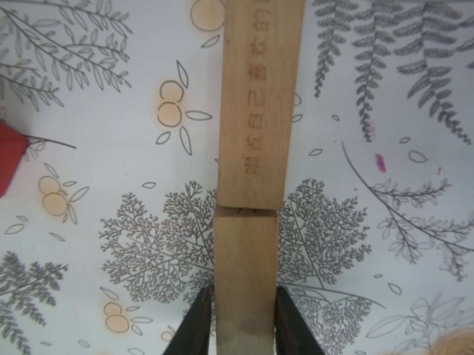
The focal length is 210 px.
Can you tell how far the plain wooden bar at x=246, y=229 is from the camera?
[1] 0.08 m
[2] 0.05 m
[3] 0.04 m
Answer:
1
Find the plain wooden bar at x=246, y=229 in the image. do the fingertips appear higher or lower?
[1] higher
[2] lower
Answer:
2
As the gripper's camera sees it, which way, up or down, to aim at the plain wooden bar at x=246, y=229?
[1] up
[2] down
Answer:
1
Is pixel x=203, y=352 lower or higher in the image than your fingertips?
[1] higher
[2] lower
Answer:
2
